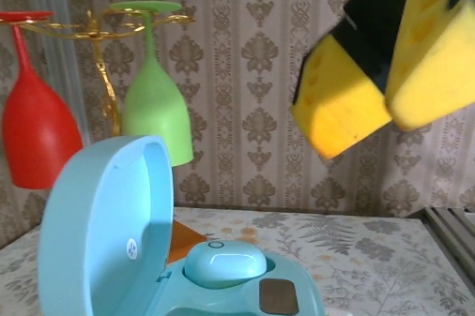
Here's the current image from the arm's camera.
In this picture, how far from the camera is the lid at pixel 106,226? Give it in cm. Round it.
about 7 centimeters
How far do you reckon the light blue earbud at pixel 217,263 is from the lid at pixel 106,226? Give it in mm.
about 28 millimeters
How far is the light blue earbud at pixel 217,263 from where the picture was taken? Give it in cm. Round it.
about 9 centimeters
